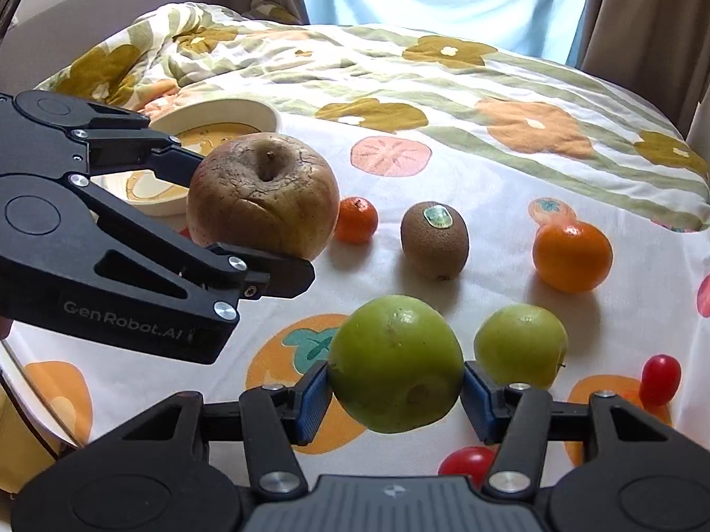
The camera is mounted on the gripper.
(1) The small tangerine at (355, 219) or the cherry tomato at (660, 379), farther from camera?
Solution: small tangerine
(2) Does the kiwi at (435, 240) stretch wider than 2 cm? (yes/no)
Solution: yes
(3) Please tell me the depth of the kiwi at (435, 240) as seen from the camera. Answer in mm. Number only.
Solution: 266
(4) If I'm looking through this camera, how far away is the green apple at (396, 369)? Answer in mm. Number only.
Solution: 116
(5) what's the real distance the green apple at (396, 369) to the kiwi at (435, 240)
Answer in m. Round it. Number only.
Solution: 0.16
